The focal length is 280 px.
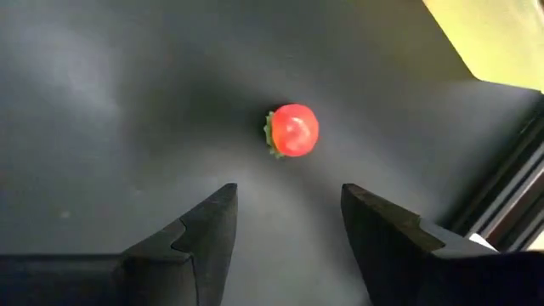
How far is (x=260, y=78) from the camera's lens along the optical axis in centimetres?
17.8

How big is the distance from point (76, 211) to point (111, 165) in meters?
0.038

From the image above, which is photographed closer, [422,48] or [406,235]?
[406,235]

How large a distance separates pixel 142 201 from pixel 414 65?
21.0 centimetres

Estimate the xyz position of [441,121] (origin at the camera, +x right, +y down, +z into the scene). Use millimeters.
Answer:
(132, -22, 212)

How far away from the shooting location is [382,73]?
19.4 centimetres

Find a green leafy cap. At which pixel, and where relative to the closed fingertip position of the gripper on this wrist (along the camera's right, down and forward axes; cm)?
[269, 131], offset (-1.1, -3.1, 6.4)

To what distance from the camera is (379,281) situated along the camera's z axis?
0.257 feet

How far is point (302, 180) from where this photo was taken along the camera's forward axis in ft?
0.657

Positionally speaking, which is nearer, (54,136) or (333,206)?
(54,136)

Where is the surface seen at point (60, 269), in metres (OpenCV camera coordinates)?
(-0.026, 0.015, 0.034)

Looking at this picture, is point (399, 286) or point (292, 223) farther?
point (292, 223)

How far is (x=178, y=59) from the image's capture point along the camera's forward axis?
166 millimetres

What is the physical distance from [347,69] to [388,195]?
104 mm

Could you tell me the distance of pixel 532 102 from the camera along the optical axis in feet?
0.736

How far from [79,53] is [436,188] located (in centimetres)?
26.8

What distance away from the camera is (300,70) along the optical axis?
182 mm

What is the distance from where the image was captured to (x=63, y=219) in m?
0.174
